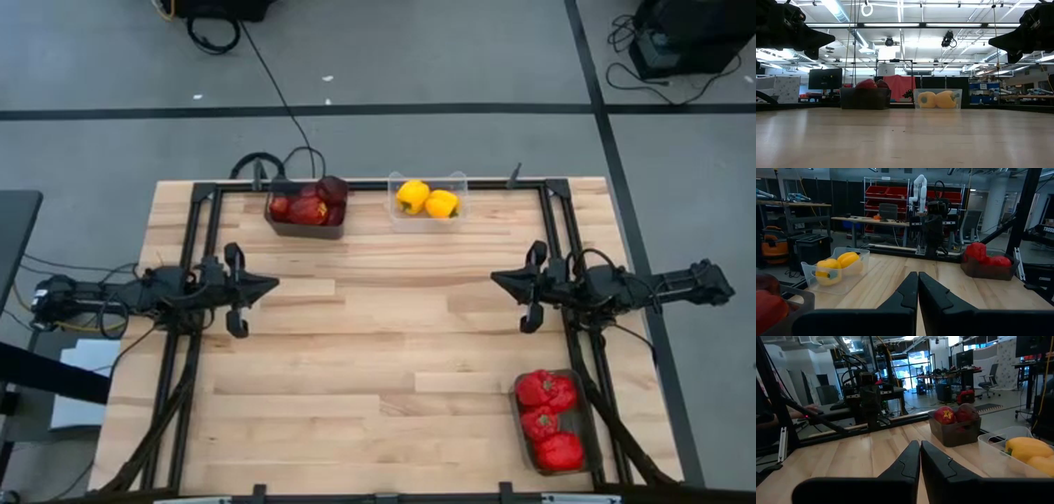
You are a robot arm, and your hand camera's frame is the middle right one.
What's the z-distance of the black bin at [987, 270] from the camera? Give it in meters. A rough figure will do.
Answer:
around 0.6 m
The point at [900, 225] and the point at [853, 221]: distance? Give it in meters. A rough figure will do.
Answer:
around 1.0 m
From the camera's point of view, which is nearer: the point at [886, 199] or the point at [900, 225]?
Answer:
the point at [900, 225]
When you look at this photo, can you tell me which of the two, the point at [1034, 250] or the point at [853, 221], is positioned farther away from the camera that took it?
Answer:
the point at [1034, 250]
